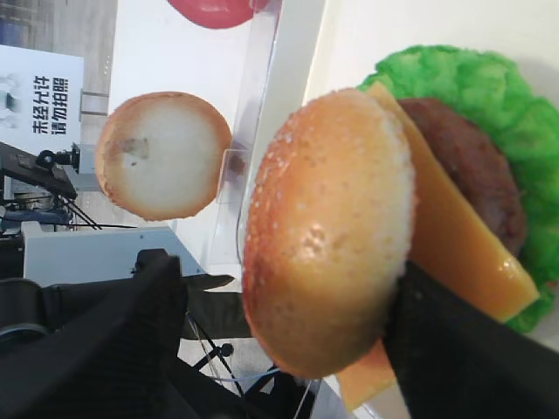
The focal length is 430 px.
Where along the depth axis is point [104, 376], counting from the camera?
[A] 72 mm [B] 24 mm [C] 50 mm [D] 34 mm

[A]

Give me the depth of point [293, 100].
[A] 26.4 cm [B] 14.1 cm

[A]

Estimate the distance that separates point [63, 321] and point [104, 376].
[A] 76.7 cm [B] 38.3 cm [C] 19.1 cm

[B]

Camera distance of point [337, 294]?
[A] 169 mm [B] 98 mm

[B]

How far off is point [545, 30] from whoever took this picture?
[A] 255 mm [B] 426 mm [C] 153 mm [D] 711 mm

[C]

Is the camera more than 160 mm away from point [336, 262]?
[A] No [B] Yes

[A]

